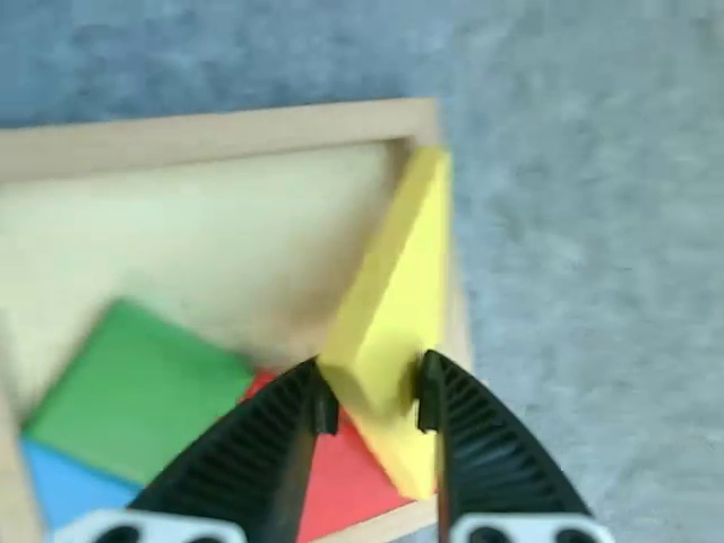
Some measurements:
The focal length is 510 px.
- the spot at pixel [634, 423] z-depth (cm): 18.9
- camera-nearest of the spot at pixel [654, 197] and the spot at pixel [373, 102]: spot at pixel [373, 102]
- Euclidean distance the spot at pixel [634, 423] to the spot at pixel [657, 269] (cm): 5.7
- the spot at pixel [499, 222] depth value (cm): 15.6
